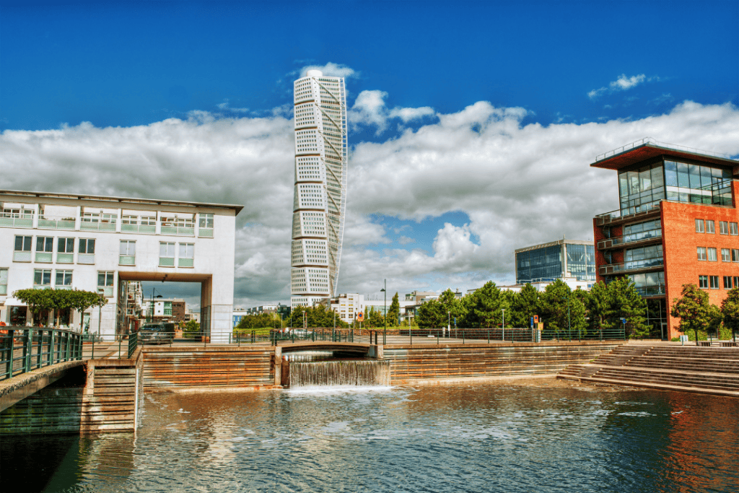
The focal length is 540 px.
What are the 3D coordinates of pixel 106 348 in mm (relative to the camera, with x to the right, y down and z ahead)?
(-15936, 6165, 32531)

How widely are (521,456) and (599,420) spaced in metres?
8.32

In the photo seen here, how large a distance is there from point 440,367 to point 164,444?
24293mm

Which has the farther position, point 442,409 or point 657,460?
point 442,409

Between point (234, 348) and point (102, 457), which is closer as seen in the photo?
point (102, 457)

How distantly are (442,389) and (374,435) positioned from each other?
15.1 m

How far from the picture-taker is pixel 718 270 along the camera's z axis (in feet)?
197

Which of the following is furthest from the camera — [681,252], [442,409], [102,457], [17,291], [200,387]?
[681,252]

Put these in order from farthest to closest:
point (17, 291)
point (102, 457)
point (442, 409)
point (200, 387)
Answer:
point (17, 291), point (200, 387), point (442, 409), point (102, 457)

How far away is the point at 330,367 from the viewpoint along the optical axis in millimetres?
37375

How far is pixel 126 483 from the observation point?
50.2 feet

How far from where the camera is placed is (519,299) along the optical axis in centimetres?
6762

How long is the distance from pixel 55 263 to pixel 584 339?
1974 inches

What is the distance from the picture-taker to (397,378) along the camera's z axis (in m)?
39.0

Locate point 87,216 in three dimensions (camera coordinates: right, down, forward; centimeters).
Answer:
(-2547, -267, 4853)

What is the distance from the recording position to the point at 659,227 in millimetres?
59656

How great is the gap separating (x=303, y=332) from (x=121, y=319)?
19.7 metres

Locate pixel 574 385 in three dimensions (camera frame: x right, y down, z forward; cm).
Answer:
(1478, 1001, 3878)

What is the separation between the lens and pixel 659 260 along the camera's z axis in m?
59.2

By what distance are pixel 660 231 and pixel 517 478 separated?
170 feet

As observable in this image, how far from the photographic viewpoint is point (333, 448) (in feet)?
65.3

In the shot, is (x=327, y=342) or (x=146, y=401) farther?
(x=327, y=342)

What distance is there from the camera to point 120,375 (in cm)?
2027
